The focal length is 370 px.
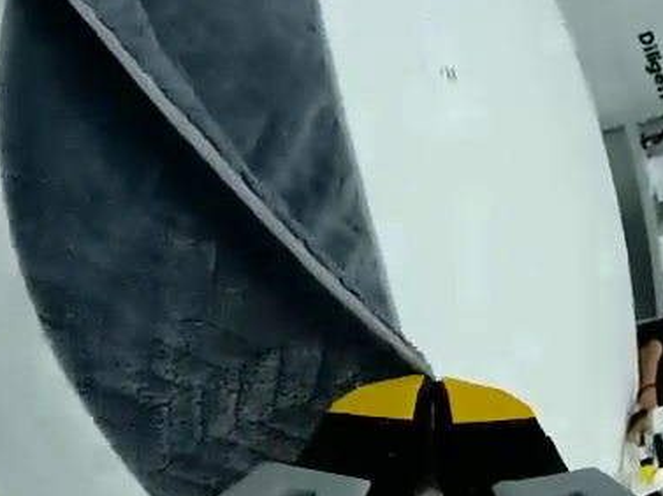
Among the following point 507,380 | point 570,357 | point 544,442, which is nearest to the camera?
point 544,442

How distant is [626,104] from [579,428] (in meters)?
2.257

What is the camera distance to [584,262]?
1.485 feet

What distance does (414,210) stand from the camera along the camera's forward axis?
0.257 metres

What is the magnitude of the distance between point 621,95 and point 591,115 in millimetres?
1773

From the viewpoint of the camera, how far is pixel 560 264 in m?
0.394

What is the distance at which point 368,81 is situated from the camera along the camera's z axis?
0.245 m

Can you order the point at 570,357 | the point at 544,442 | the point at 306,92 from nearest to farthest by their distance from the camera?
the point at 544,442
the point at 306,92
the point at 570,357

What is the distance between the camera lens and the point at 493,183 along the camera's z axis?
323 mm

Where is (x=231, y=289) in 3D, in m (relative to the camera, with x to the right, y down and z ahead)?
(-0.045, 0.019, 0.161)

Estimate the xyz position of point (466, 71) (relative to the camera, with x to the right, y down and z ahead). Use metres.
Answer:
(0.129, -0.176, 0.322)

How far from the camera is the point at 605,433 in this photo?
47.7cm

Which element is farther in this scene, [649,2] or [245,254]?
[649,2]

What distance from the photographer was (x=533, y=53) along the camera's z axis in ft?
1.464

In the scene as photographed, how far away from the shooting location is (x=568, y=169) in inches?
17.88

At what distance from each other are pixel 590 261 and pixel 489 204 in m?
0.299

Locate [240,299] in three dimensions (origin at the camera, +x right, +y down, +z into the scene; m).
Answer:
(-0.041, 0.023, 0.162)

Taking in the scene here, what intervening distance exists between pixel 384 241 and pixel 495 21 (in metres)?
0.362

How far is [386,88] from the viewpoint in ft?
0.835

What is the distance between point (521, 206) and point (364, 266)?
0.730ft

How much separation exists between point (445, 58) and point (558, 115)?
28.6cm

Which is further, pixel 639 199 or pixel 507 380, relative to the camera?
pixel 639 199

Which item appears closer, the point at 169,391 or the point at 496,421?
the point at 496,421
